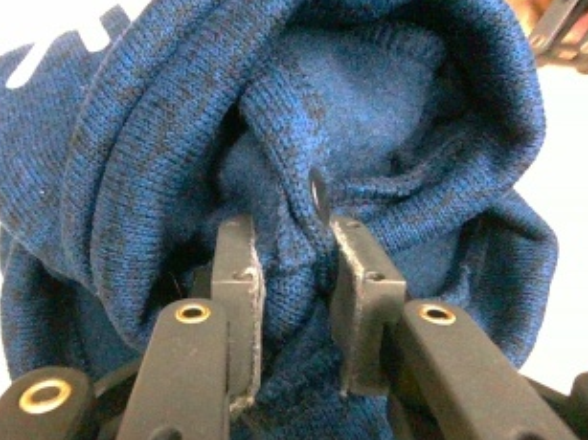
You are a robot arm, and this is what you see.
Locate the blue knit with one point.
column 384, row 136

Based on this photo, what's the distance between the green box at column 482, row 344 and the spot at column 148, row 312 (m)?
I don't see a green box.

